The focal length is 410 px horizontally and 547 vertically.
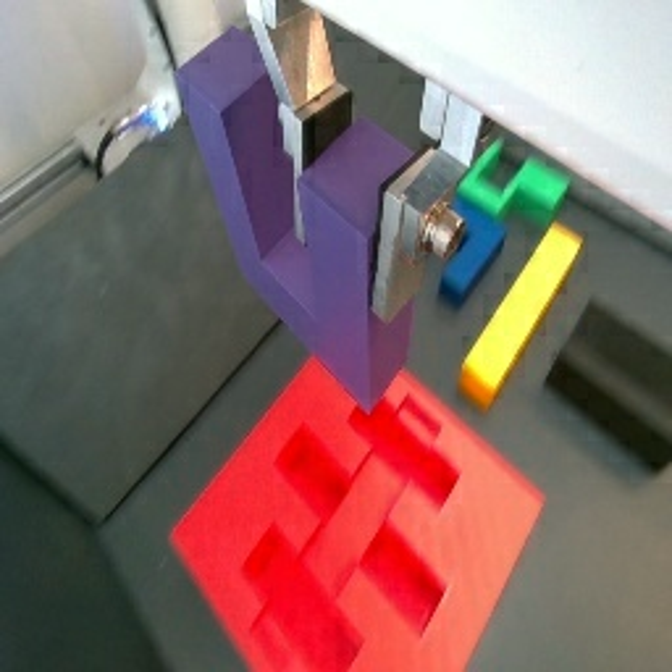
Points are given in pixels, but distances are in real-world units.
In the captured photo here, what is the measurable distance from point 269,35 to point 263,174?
0.070m

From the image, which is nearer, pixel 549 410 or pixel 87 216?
pixel 87 216

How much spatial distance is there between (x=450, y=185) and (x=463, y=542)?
28.7 cm

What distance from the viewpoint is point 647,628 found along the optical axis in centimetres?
34.6

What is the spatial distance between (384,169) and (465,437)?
28.7 centimetres

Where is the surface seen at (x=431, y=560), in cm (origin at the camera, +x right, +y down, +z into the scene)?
(8.4, 13.5, 33.3)

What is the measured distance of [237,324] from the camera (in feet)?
1.593

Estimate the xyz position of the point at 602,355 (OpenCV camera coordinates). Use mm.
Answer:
(303, 14, 450)

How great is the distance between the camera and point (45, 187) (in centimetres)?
72.5

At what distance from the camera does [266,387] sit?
479 millimetres

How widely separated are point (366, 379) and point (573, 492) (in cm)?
32.6

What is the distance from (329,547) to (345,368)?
19.9 centimetres

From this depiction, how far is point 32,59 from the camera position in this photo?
0.704m

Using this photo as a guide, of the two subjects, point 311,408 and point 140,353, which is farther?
point 140,353

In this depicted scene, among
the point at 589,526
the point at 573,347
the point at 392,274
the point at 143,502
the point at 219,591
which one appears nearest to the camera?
the point at 392,274

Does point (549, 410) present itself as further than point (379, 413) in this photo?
Yes

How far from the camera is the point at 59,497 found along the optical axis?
0.405 meters

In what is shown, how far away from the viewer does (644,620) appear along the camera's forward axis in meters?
0.349

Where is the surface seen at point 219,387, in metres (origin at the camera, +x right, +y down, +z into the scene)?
(-0.126, 0.042, 0.477)

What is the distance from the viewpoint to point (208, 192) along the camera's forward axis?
461mm

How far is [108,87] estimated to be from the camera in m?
0.810

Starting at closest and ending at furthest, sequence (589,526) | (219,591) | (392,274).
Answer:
(392,274) < (219,591) < (589,526)

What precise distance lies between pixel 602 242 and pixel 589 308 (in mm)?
126
